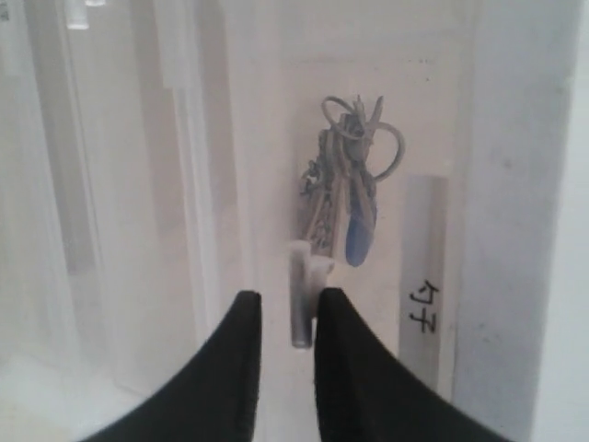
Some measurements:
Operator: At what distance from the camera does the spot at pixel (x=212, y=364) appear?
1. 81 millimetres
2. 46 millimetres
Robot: 1
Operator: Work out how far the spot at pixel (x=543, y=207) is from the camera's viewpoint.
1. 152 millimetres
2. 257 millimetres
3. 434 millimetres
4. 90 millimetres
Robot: 4
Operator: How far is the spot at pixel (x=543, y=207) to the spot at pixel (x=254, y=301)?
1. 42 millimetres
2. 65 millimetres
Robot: 2
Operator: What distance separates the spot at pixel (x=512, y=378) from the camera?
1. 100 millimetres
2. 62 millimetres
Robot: 1
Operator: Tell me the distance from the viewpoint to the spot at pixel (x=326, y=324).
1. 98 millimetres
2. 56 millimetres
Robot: 1
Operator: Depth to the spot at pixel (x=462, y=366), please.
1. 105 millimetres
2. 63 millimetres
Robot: 1
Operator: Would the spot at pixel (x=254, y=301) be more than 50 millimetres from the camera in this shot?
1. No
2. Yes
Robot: 2
